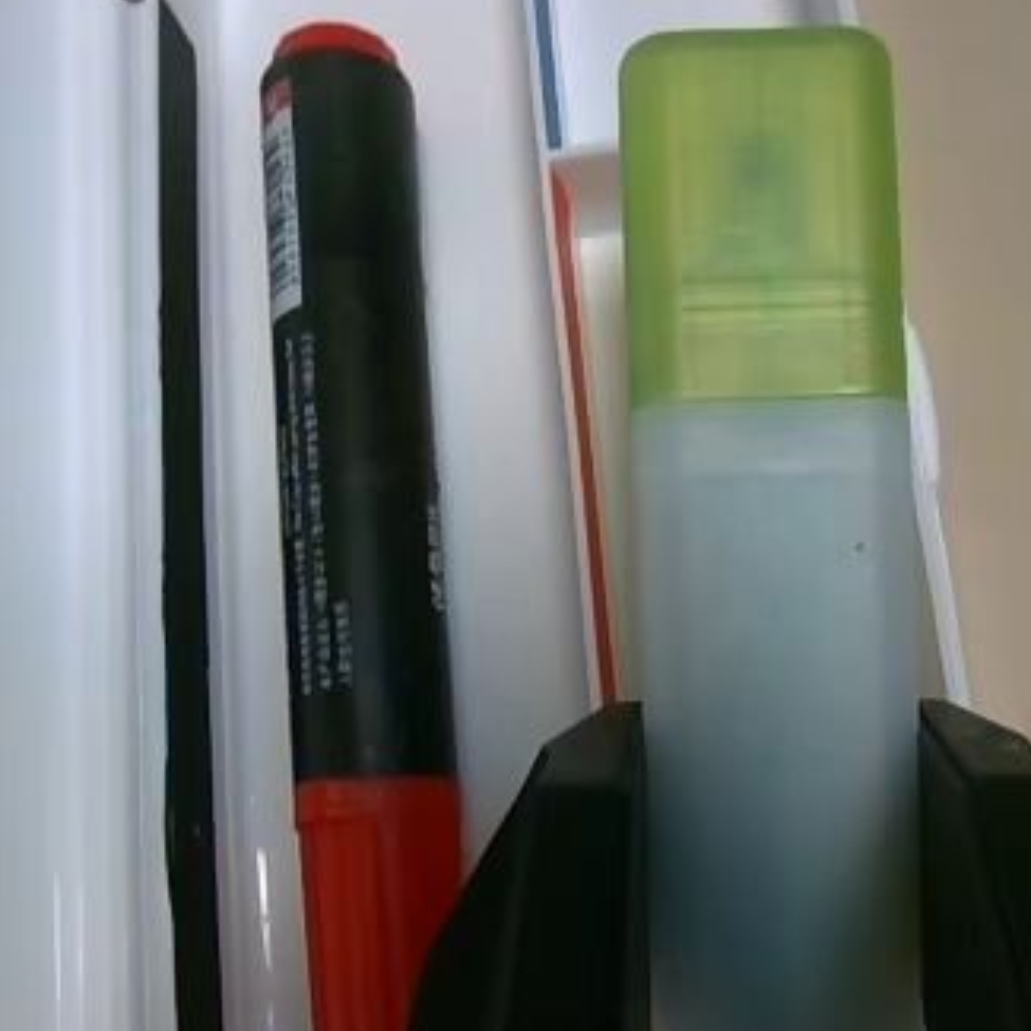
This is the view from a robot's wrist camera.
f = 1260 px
Jaw opening for the light-green cap? Use a full sentence.

The width across the light-green cap works out to 25 millimetres.

Which is at a greater distance from the camera, the light-green cap or the marker at [360, 502]? Use a full sentence.

Between the light-green cap and the marker at [360, 502], the object deeper in the scene is the marker.

